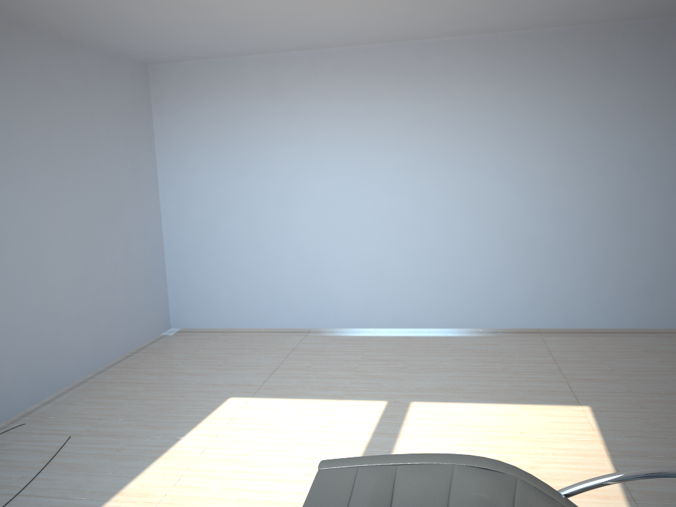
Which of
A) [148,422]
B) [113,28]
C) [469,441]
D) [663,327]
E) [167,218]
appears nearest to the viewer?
[469,441]

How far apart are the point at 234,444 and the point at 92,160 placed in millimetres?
3000

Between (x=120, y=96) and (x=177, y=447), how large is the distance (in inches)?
142

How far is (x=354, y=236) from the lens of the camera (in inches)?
240

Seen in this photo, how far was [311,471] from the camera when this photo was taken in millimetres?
3309

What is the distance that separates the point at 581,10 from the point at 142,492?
4.89m

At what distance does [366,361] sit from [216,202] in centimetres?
244

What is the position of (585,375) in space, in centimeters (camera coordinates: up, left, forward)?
(-96, -195, 462)

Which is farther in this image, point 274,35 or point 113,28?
point 274,35

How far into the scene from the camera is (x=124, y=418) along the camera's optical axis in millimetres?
4204

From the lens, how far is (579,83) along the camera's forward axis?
5.51 metres

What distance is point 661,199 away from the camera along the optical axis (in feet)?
18.1

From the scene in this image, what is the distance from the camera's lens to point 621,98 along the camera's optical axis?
5.46 m

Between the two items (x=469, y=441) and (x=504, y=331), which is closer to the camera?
(x=469, y=441)

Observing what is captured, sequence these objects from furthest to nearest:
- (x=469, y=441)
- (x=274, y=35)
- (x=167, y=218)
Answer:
1. (x=167, y=218)
2. (x=274, y=35)
3. (x=469, y=441)

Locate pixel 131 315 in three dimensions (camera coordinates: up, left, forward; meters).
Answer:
(-0.62, 2.05, 5.82)

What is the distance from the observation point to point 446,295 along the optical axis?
601cm

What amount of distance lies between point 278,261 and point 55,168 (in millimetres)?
2397

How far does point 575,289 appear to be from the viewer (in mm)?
5764

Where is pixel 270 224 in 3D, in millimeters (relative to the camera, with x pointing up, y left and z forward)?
(307, 723, 6256)

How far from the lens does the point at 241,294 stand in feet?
21.1

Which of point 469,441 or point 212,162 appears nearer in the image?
point 469,441

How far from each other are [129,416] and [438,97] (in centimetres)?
400
